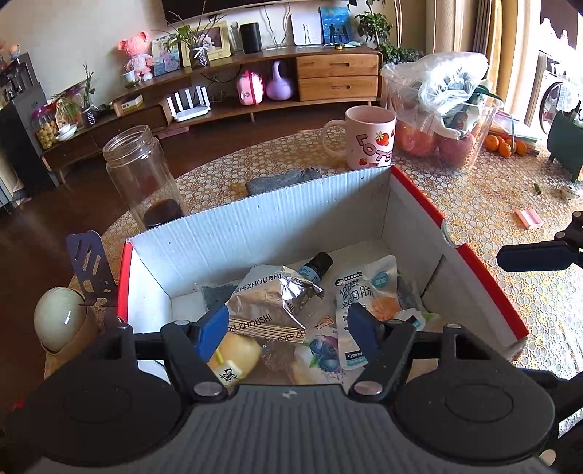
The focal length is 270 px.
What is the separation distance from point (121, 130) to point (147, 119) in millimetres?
205

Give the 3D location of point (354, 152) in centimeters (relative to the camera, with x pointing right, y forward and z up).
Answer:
(10.3, 40.0, 14.0)

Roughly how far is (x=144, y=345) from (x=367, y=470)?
78 mm

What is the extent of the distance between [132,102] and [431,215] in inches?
70.12

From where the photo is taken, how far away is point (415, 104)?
351mm

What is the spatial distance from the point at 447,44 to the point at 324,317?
1805 millimetres

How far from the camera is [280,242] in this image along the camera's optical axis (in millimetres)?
284

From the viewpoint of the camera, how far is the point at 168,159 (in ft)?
4.856

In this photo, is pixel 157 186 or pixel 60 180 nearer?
pixel 157 186

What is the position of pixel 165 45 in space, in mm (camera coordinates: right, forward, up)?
(-794, 1286, 1278)

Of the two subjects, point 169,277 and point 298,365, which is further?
point 169,277

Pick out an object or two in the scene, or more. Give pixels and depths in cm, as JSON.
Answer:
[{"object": "red box", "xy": [481, 270], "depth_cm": 16.5}, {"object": "foil packet", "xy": [270, 303], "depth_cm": 21.4}]

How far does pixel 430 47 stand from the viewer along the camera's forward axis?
1.226 meters

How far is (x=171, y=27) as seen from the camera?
120.6 cm

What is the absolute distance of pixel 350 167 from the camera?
430 millimetres

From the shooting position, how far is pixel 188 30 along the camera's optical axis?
3.950 feet

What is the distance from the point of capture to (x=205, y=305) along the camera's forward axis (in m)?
0.286

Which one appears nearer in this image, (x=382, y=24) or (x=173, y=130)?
(x=382, y=24)
